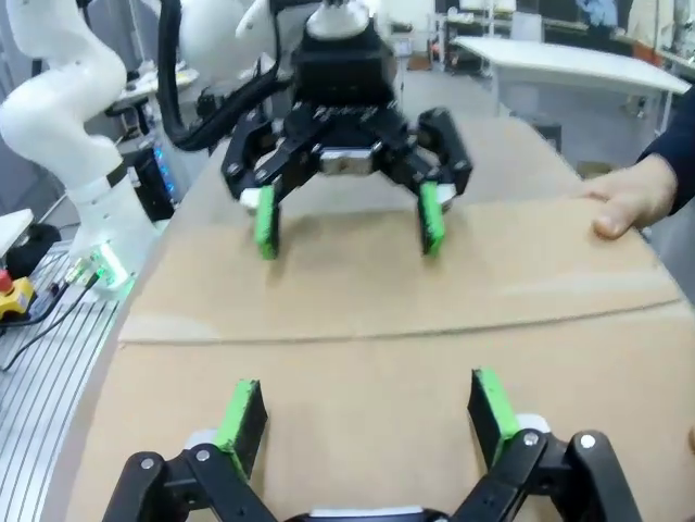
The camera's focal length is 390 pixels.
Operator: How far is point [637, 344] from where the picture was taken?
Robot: 6.4 inches.
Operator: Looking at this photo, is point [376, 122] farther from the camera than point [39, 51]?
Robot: No.
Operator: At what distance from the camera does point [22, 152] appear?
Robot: 15.2 inches.
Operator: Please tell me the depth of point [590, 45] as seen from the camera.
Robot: 159.8 inches.
